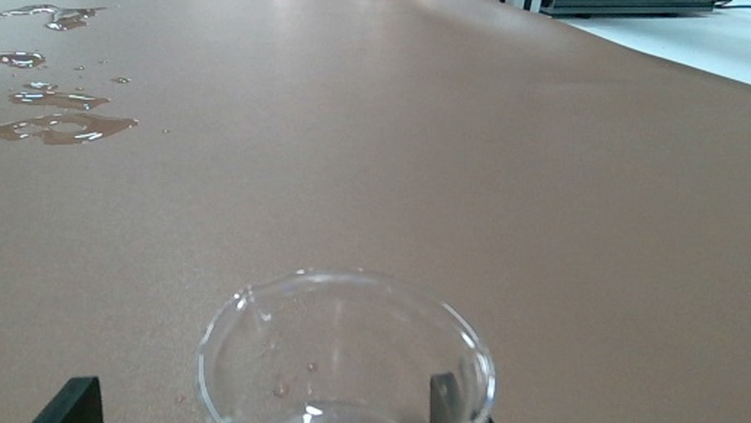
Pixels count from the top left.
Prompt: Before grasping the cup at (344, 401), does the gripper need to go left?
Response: No

